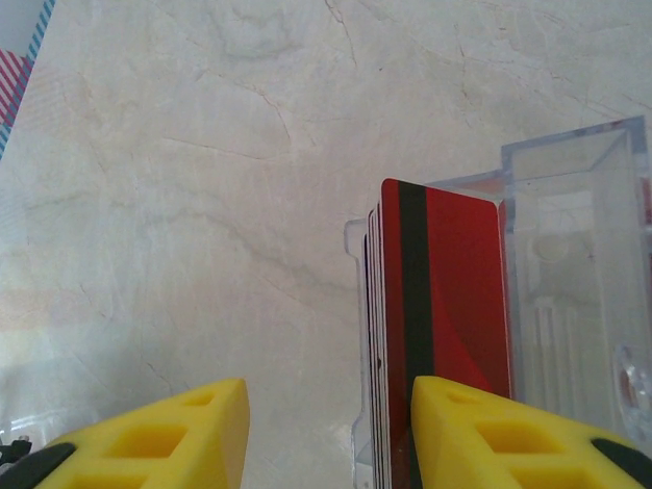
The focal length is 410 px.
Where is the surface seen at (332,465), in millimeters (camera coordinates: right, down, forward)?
(4, 113, 208)

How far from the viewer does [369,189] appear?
0.677ft

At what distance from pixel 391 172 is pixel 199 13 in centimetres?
19.5

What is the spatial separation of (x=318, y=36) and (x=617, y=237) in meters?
0.178

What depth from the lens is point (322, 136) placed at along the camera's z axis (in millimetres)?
223

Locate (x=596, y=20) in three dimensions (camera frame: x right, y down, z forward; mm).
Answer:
(105, -87, 159)

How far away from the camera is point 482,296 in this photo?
0.369 ft

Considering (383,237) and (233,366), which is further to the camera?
(233,366)

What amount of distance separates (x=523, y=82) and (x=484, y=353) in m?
0.122

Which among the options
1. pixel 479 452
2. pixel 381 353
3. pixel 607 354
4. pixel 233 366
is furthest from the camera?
pixel 233 366

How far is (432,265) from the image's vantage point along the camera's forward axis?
10.7 cm

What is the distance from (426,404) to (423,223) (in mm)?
47

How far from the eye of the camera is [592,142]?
15.7 cm

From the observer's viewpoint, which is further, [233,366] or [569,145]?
[233,366]

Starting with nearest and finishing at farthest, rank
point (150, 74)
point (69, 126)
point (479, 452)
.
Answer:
point (479, 452) < point (150, 74) < point (69, 126)

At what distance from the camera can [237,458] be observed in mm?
85

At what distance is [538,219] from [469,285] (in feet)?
0.245

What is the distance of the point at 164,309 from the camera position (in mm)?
286

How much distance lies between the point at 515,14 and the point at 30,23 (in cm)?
51.6

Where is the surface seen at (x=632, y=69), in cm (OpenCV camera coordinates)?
(11.4, -6.5, 15.2)

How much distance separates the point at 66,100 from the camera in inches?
14.96

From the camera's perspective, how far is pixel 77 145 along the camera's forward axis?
363 millimetres

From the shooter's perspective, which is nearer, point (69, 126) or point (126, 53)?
point (126, 53)
